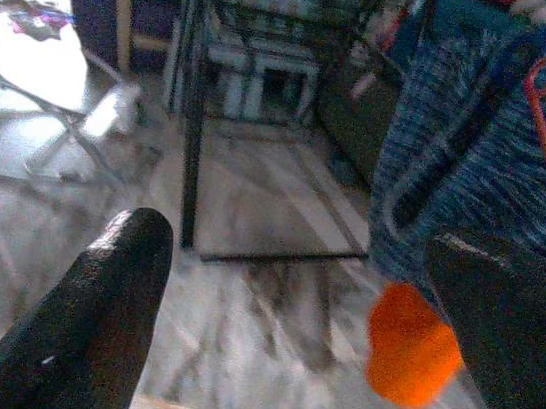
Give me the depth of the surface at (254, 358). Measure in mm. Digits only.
918
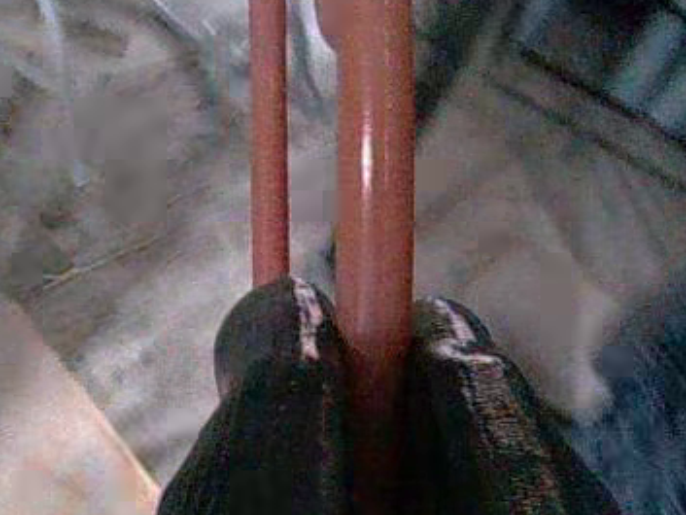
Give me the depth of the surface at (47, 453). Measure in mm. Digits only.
854
